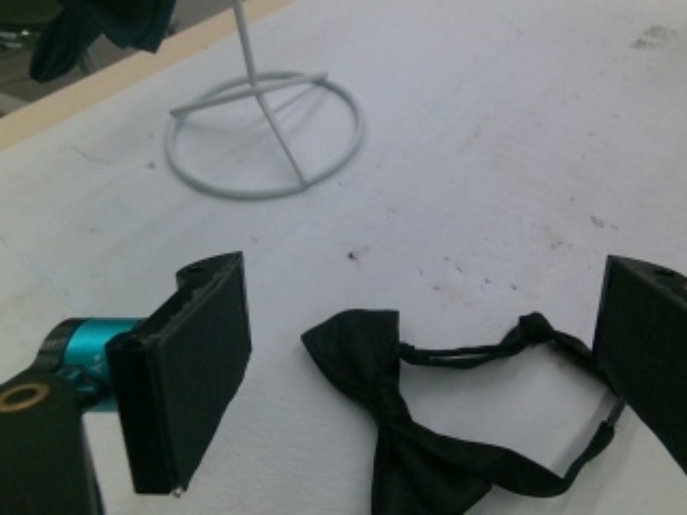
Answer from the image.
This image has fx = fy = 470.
### Looking at this photo, what's the depth of the spot at [649, 74] (m)?
Roughly 0.353 metres.

### Okay, the spot at [466, 393] versus the spot at [535, 284]: which one's closer to the camera?
The spot at [466, 393].

### From the spot at [649, 74], how far is the spot at [466, 393] (m)?
Roughly 0.316 metres.

### Tell me the distance from the viewpoint to the spot at [187, 69]. Give it in m.
Roughly 0.385 metres.

### What's the distance from my viewpoint to the spot at [153, 415] (m)?
Roughly 0.067 metres.

### The spot at [278, 316] or the spot at [630, 179]: which one is nearer the camera?
The spot at [278, 316].

